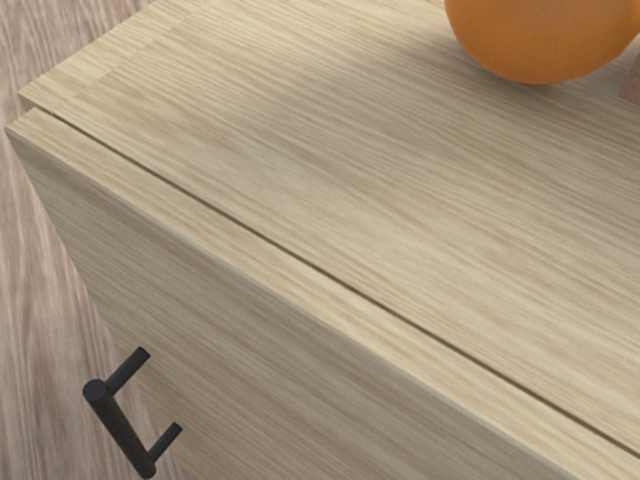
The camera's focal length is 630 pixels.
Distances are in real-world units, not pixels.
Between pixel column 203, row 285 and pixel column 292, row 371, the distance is 41 mm.
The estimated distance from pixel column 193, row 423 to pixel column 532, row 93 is 255 mm.
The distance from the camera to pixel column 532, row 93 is 230 mm.
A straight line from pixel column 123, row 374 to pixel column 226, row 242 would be 147 mm long.
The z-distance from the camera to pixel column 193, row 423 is 362 mm.
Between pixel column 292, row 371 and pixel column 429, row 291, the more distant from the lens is pixel column 292, row 371.
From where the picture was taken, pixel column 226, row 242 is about 188 mm away.
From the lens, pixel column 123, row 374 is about 302 mm away.
